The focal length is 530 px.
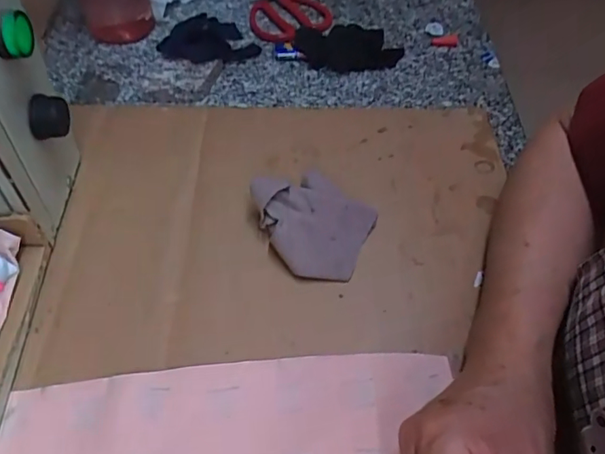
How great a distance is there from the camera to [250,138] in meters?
0.49

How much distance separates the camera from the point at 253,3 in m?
0.65

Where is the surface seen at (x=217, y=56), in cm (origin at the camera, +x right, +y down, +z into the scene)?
(-9.0, -18.0, 55.8)

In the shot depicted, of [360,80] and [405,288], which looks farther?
[360,80]

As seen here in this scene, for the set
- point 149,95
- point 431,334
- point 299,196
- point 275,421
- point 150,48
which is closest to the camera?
point 275,421

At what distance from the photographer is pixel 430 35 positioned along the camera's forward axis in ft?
2.02

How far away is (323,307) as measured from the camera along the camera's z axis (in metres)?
0.38

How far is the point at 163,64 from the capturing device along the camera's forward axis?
1.764ft

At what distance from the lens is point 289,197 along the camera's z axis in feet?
1.34

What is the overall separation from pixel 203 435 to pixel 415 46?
0.47 meters

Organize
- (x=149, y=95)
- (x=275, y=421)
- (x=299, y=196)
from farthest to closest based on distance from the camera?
1. (x=149, y=95)
2. (x=299, y=196)
3. (x=275, y=421)

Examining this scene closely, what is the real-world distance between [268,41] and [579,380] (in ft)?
1.52

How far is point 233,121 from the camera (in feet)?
1.67

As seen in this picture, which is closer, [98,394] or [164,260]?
[98,394]

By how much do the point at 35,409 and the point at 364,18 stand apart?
0.53 m

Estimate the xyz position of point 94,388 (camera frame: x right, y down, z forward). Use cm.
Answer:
(-13.3, 10.3, 33.9)

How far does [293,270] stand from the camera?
1.280 feet

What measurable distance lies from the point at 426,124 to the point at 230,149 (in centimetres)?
18.8

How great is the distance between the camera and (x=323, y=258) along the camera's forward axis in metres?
0.39

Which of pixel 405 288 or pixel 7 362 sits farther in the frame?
pixel 405 288

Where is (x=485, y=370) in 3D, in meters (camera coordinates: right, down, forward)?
(0.101, 0.080, 0.293)

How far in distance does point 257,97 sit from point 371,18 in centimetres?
19.7

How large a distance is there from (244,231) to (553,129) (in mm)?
258
